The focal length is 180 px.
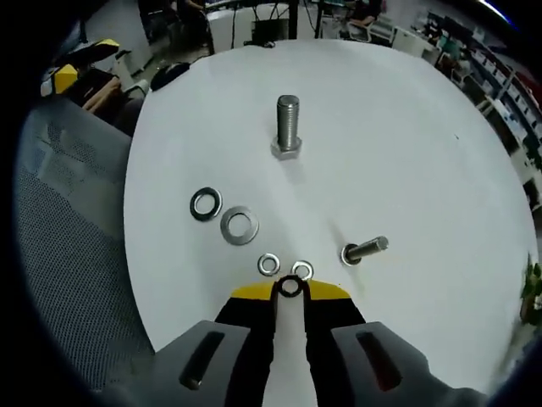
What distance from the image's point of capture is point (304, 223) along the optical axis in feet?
0.528

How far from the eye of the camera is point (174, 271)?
0.466ft

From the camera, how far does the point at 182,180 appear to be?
0.591 ft

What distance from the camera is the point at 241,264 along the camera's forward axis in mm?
147

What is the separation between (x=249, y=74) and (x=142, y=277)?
360mm

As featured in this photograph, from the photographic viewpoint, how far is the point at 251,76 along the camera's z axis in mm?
266

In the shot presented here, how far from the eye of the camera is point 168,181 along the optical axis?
180 millimetres

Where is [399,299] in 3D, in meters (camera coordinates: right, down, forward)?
(0.113, 0.095, 0.130)

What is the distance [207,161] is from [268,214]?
97 mm

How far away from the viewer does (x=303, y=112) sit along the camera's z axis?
0.220 meters

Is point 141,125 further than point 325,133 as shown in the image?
Yes

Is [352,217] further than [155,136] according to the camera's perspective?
No

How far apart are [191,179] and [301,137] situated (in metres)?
0.134

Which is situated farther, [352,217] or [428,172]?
[428,172]

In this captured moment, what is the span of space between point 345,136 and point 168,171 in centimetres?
22.1

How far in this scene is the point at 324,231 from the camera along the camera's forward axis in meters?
0.158

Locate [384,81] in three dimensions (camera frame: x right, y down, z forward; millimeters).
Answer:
(221, -263, 279)
